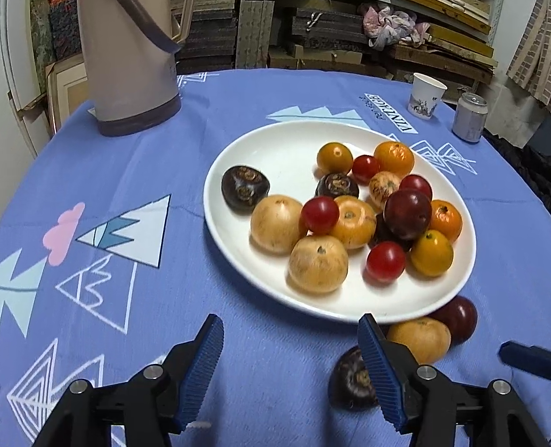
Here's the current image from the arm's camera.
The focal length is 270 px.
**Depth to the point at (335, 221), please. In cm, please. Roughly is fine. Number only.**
19

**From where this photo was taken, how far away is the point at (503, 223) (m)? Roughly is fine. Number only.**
0.27

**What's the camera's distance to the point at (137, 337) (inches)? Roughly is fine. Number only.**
7

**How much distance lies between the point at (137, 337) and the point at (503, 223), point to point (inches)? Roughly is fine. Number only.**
17

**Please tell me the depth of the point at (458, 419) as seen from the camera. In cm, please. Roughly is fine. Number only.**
5

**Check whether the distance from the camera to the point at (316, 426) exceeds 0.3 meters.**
No

